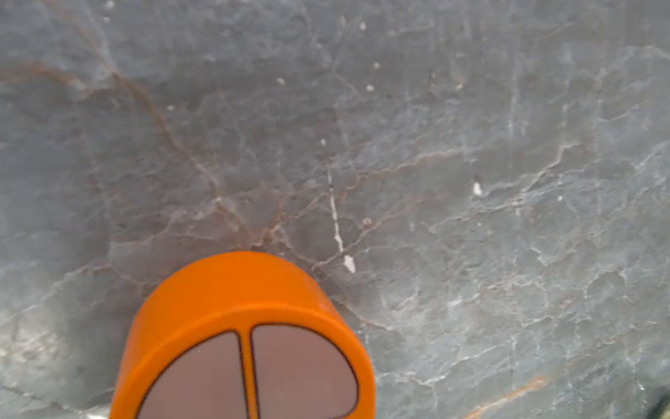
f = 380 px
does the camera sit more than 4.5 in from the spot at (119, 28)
No
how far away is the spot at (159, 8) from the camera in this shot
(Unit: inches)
I'd say 3.3 in.
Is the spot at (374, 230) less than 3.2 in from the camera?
No
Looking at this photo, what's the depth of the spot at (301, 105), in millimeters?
Somewhere near 101 mm.
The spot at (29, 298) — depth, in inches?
Estimated at 3.4 in.
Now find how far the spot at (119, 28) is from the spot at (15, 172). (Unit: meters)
Estimated: 0.038 m.
